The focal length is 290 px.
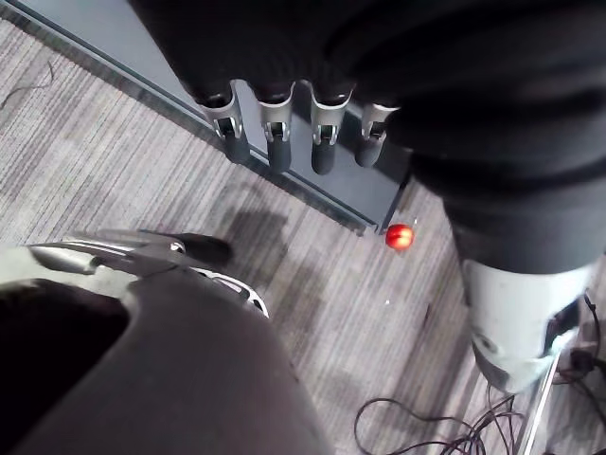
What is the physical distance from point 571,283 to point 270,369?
0.136 m

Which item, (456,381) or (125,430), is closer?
(125,430)

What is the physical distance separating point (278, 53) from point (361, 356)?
2.299ft

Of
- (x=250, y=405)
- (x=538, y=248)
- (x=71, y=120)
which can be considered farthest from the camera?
(x=71, y=120)

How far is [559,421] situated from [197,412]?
3.921ft

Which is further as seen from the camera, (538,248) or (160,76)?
(160,76)

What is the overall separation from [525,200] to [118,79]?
66.8 centimetres

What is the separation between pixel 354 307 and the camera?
2.218ft

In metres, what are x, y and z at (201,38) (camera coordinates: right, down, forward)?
(-0.027, -0.048, 0.071)

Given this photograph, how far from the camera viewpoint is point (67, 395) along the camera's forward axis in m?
0.091

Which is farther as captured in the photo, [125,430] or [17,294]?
[17,294]

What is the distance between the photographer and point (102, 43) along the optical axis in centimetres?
40.4

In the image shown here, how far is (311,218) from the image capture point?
64.7cm

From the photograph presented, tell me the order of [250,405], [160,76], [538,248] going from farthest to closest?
[160,76] → [250,405] → [538,248]

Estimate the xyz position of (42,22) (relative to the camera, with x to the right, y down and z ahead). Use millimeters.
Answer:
(-370, -291, 382)

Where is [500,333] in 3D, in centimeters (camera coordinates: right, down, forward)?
(6.2, 3.2, 9.4)

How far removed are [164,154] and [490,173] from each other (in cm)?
59.9

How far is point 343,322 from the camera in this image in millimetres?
666

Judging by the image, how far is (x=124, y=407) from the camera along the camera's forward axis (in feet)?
0.299

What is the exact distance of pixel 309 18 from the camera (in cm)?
6.0

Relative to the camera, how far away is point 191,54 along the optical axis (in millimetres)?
77

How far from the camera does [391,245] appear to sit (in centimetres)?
68.1

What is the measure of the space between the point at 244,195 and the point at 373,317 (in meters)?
0.412
